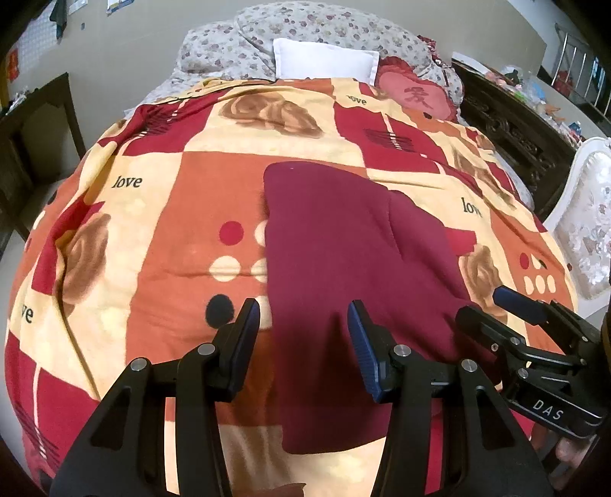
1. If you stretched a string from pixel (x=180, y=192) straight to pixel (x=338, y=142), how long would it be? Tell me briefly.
The distance separating pixel (x=180, y=192) and pixel (x=338, y=142) is roughly 23.3 cm.
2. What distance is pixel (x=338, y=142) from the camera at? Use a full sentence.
From where the picture was taken, pixel (x=338, y=142) is about 32.5 cm away.
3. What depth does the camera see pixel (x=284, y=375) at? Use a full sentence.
The distance from the camera to pixel (x=284, y=375) comes out to 13.6 cm.
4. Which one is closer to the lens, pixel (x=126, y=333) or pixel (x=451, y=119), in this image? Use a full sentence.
Between pixel (x=126, y=333) and pixel (x=451, y=119), the one closer to the camera is pixel (x=126, y=333).
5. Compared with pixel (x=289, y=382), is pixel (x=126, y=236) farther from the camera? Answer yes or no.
yes
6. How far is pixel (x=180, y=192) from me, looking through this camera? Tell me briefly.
In camera coordinates, pixel (x=180, y=192) has a depth of 25.8 cm.
